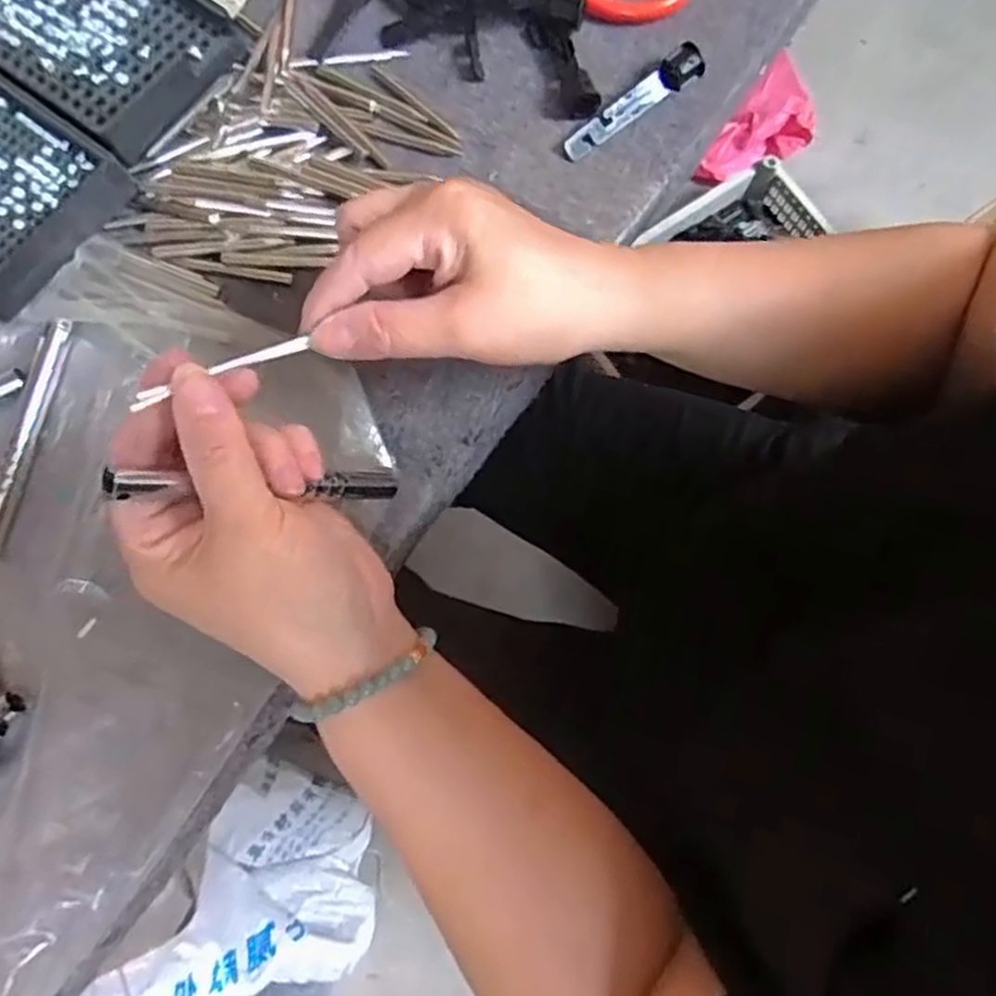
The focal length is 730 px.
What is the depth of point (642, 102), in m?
0.361
